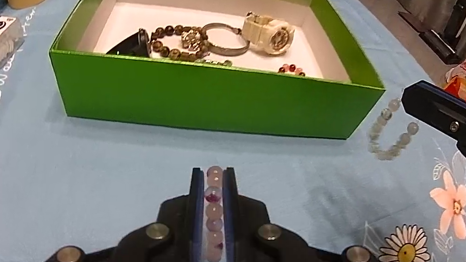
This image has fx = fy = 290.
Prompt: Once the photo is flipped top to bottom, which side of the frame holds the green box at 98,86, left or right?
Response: Left

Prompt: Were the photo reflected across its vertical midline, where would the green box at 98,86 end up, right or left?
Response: Right

